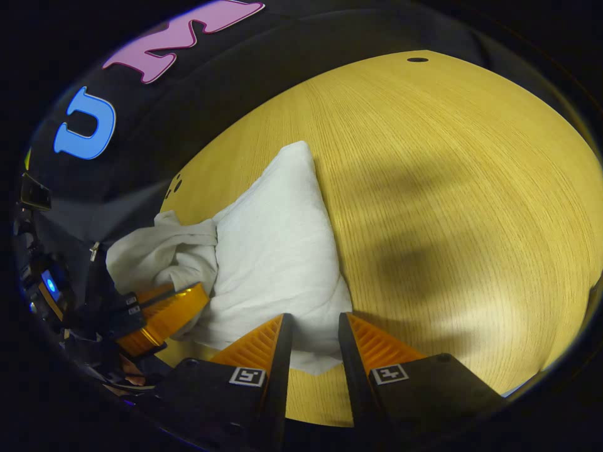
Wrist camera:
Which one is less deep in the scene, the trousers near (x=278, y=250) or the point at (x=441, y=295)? point at (x=441, y=295)
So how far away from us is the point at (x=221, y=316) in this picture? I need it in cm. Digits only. 19.6
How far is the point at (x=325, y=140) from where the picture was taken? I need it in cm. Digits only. 25.3
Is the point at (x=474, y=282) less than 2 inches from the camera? No
